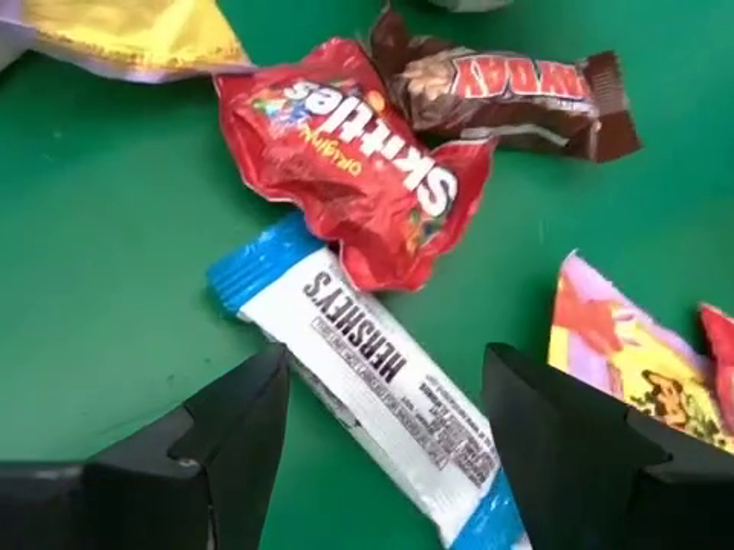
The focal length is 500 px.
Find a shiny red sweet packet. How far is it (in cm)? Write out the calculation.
Pixel: (329, 155)
Endpoints: (232, 75), (458, 237)
Size in the image = sqrt((458 - 232)^2 + (237 - 75)^2) = 278 px
Real size: about 7.5 cm
Distance from the camera = focal length * real size / size in the image = 500 * 7.5 / 278 = 13.5 cm
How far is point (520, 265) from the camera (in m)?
0.156
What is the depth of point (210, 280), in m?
0.119
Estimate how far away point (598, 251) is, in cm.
17.0
